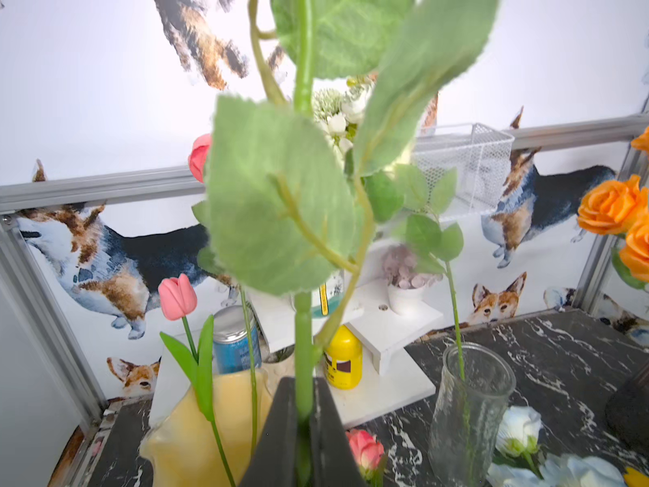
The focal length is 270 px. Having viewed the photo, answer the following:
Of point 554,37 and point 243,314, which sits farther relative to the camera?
point 554,37

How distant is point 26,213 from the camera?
1.291 feet

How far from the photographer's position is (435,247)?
343 millimetres

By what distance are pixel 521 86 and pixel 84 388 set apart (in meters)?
0.985

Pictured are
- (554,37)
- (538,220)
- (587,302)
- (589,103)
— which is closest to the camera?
(554,37)

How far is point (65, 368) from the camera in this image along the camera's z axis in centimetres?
47.6

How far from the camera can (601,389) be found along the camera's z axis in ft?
1.815

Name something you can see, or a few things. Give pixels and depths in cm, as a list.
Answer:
- pink tulip (177, 295): 28.0 cm

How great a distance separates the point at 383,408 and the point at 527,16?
0.675 m

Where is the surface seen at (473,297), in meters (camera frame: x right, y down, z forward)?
(0.356, 0.121, 0.690)

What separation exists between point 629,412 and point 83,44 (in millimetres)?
951

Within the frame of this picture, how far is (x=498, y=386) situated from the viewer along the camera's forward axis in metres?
0.366

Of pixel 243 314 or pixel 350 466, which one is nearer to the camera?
pixel 350 466

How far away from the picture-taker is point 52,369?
460mm

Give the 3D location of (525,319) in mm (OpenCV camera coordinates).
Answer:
(494, 176, 716)

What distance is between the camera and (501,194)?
1.957 ft

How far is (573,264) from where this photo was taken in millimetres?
731

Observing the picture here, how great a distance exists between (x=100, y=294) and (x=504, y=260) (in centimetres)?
85.4
